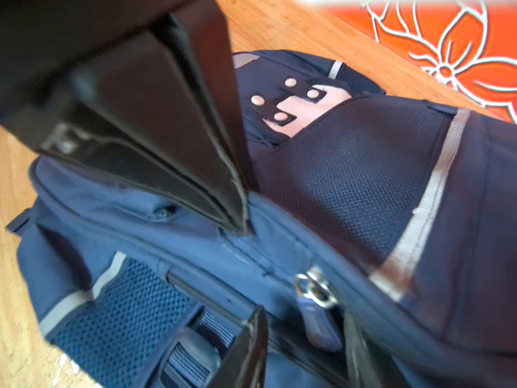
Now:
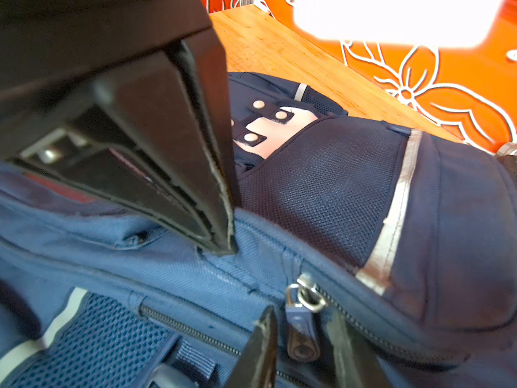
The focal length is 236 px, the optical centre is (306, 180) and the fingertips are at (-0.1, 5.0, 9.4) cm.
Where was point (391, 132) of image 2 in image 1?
[433, 112]
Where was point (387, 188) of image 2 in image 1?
[421, 174]
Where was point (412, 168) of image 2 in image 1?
[452, 153]
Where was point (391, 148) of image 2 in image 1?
[431, 129]
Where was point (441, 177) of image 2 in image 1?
[489, 163]
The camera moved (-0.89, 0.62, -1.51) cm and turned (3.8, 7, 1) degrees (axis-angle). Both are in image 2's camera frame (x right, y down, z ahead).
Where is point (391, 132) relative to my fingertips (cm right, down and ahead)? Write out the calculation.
Same point in image 1: (433, 112)
Lens distortion: small
With the camera's turn undone = (433, 112) rotated by (-3.8, -7, -1) degrees = (395, 130)
Shift in x = 395 - 391 = 4 px, too small to triangulate
Estimated depth ≈ 19.1 cm
Right of the camera ≈ 6.9 cm
Down from the camera ≈ -3.6 cm
From the fingertips = (right, down, depth) - fingertips = (6.9, -3.6, 19.1) - (-0.1, 5.0, 9.4) = (7.0, -8.6, 9.7) cm
Between the fingers? no
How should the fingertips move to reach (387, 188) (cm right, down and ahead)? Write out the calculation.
Same point in image 1: (421, 174)
Lens distortion: small
With the camera's turn undone = (421, 174) rotated by (-3.8, -7, -1) degrees = (387, 188)
Shift in x = 387 - 387 = 0 px, too small to triangulate
Estimated depth ≈ 13.7 cm
Right of the camera = (x - centre x) * depth / focal length = (387 - 306) * 13.7 / 236 = 4.7 cm
Down from the camera = (y - centre y) * depth / focal length = (188 - 180) * 13.7 / 236 = 0.5 cm
From the fingertips = (right, down, depth) - fingertips = (4.7, 0.5, 13.7) - (-0.1, 5.0, 9.4) = (4.8, -4.5, 4.3) cm
Between the fingers? no
